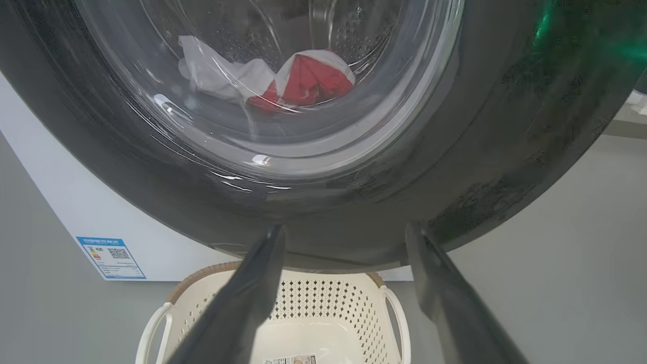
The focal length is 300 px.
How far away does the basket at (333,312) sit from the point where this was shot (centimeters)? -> 50.5 cm.
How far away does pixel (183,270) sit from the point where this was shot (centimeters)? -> 52.4 cm.
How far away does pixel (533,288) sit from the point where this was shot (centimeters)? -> 58.3 cm.
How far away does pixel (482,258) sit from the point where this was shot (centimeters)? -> 63.7 cm.
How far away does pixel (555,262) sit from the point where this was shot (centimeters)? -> 63.4 cm.
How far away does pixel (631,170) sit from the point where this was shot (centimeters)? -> 91.4 cm.
